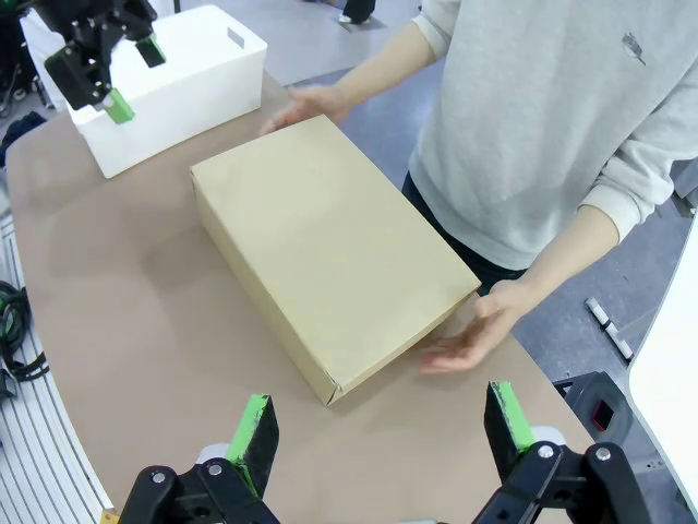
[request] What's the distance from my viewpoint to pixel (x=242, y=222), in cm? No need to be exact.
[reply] 43 centimeters
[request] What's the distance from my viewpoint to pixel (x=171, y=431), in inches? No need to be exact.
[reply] 17 inches
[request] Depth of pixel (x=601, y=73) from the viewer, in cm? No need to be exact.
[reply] 33 centimeters
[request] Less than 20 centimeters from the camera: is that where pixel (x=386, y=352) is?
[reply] no
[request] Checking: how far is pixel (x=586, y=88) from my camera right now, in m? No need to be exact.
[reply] 0.36 meters
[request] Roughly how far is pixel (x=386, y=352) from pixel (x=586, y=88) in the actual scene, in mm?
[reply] 374 millimeters
